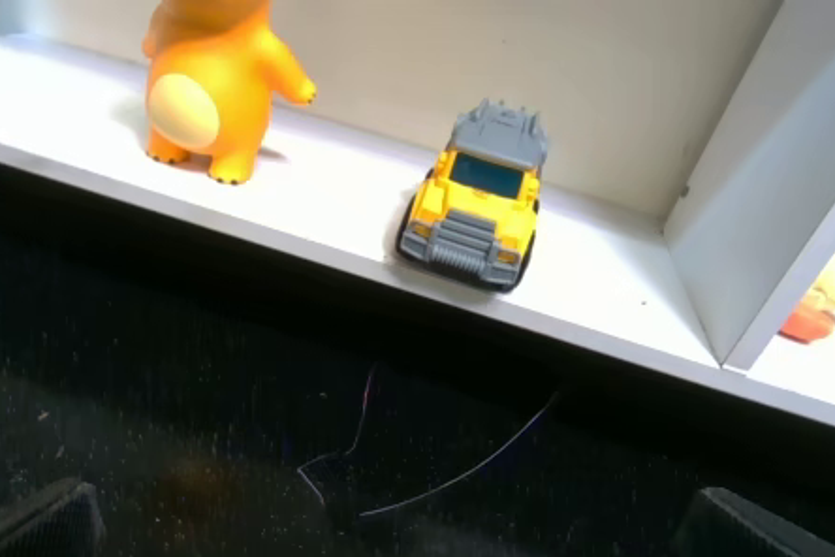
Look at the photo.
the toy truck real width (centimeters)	5
